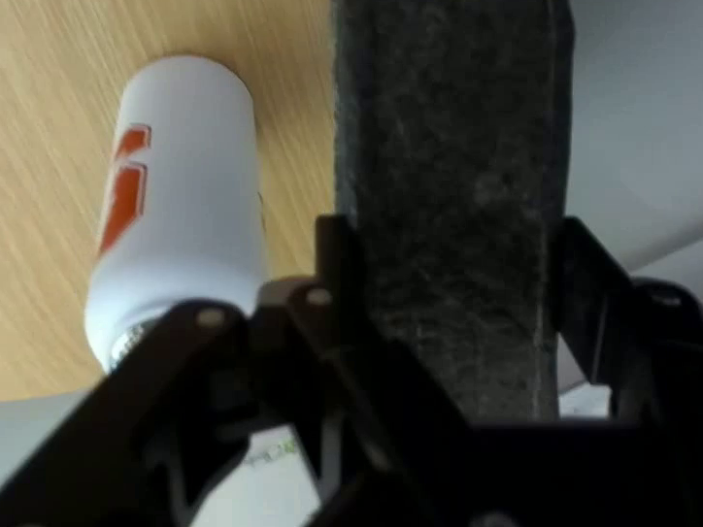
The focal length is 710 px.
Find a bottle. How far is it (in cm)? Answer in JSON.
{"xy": [182, 251], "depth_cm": 32.8}
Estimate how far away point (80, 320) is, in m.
0.601
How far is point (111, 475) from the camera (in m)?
0.084
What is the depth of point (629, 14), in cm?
67.9
